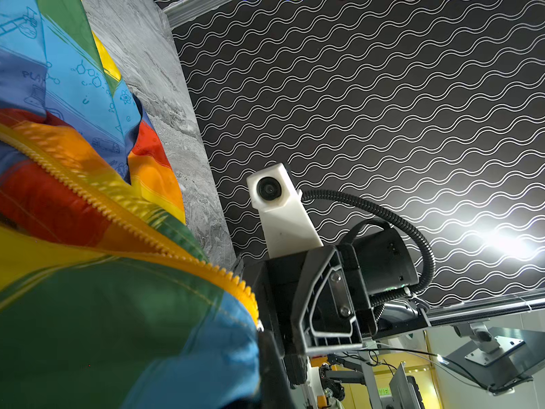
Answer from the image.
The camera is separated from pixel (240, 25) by 24.7 in.
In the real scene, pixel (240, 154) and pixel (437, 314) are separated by 25.1 in, point to point.
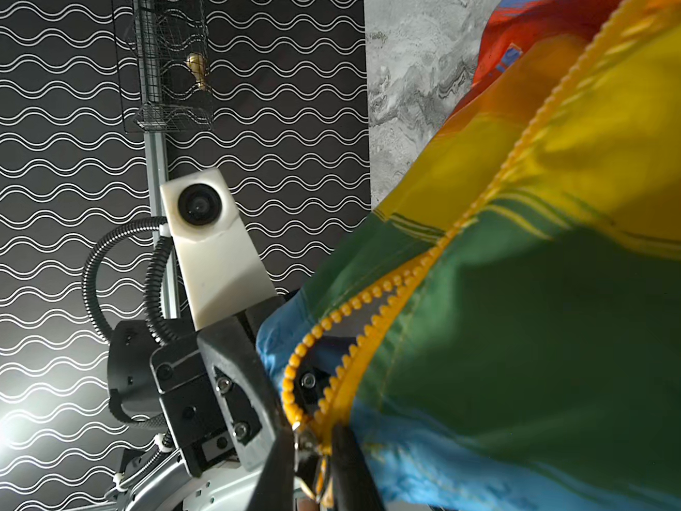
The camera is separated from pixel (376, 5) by 22.0 in.
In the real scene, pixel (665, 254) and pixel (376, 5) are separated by 23.9 in, point to point.
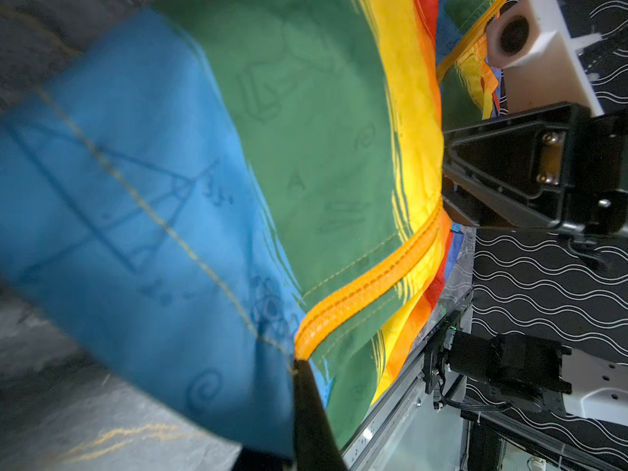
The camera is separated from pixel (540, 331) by 25.3 in.
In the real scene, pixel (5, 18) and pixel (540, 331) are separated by 34.0 in, point to point.
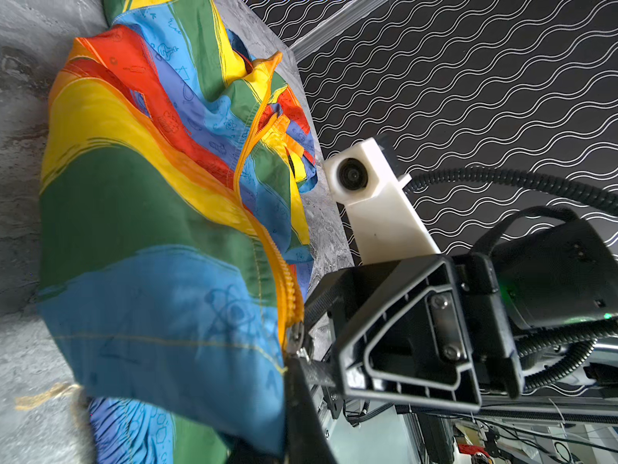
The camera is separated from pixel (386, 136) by 28.3 in.
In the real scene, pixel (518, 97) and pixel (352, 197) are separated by 25.8 in, point to point.
